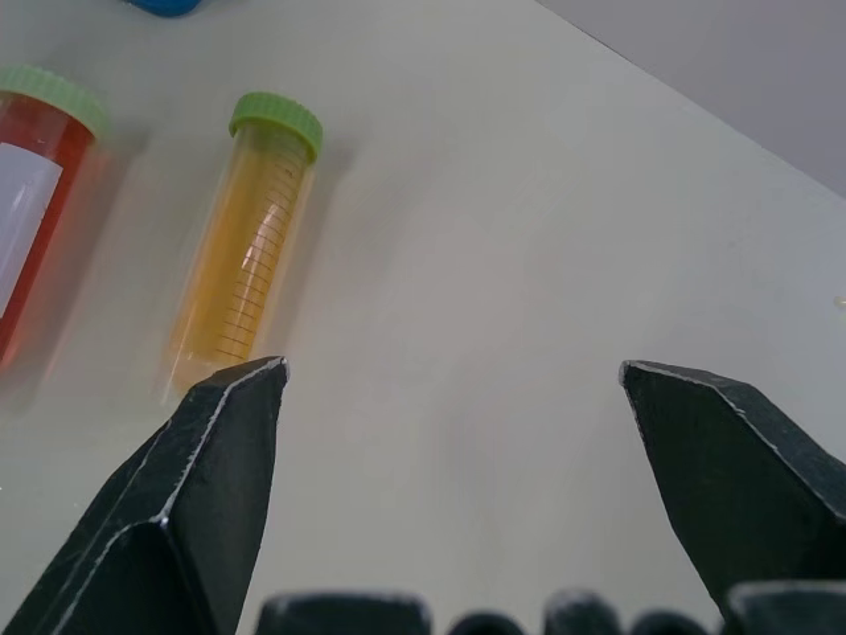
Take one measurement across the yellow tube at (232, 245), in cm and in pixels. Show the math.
True size ≈ 3.1 cm
Opposite edges: (204, 237), (286, 260)
Apparent size = √((286 − 204)² + (260 − 237)²) = 85 px
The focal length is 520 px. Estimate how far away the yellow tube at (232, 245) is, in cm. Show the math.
Distance = focal length × true size ÷ apparent size = 520 × 3.1 ÷ 85 = 19.0 cm
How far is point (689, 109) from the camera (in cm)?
27.9
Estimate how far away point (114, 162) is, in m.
0.21
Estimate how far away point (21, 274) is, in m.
0.17
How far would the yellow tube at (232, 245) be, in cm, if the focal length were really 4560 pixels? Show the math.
Distance = focal length × true size ÷ apparent size = 4560 × 3.1 ÷ 85 = 166.3 cm
